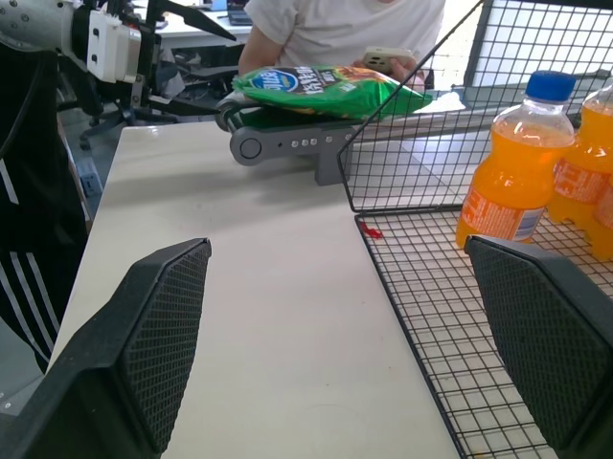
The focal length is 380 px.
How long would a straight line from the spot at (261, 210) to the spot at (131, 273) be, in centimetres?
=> 32.7
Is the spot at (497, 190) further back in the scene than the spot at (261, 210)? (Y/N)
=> N.
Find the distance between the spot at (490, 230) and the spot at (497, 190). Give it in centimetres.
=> 3.6
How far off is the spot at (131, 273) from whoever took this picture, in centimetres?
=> 7.3
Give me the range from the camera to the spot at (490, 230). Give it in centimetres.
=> 31.2
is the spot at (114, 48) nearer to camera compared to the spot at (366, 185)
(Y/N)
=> Y.
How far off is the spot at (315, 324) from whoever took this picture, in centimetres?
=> 27.3
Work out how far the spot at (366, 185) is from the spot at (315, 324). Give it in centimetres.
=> 21.6
